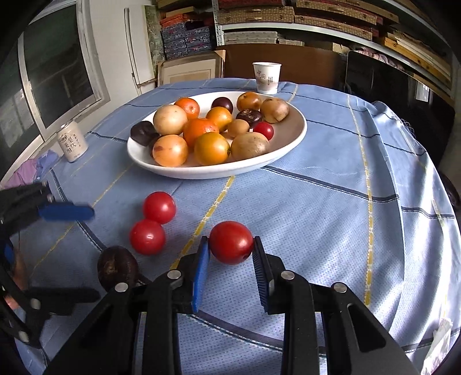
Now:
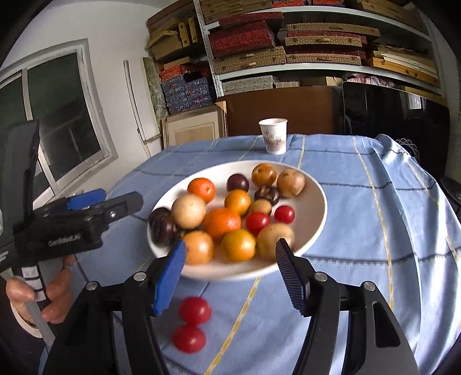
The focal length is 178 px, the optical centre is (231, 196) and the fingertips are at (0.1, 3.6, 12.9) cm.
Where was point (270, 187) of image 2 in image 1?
[253, 110]
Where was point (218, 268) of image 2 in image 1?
[190, 168]
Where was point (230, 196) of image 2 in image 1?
[212, 110]
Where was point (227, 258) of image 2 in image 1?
[200, 160]
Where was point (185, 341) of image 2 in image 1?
[141, 235]
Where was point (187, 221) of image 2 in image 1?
[165, 126]
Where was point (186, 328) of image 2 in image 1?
[145, 221]
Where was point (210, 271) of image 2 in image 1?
[181, 169]
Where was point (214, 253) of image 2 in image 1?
[188, 157]
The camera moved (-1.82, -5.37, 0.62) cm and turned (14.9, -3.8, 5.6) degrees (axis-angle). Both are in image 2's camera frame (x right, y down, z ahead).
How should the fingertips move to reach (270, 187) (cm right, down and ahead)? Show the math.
Match in image 1: (253, 110)
Lens distortion: too large to triangulate
Depth: about 26.2 cm
Right of the camera: about 5.9 cm
Down from the camera: about -1.4 cm
From the fingertips = (right, down, depth) - fingertips = (5.9, -1.4, 26.2) - (0.1, 3.6, 12.9) = (5.8, -5.0, 13.3) cm
Would closing now pinch that exact spot? no
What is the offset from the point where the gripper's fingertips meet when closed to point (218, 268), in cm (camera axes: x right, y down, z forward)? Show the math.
Match in image 1: (190, 168)
Lens distortion: too large to triangulate
Depth: about 18.4 cm
Right of the camera: about -1.5 cm
Down from the camera: about 8.0 cm
From the fingertips = (right, down, depth) - fingertips = (-1.5, 8.0, 18.4) - (0.1, 3.6, 12.9) = (-1.6, 4.4, 5.5) cm
Would closing now pinch that exact spot? no
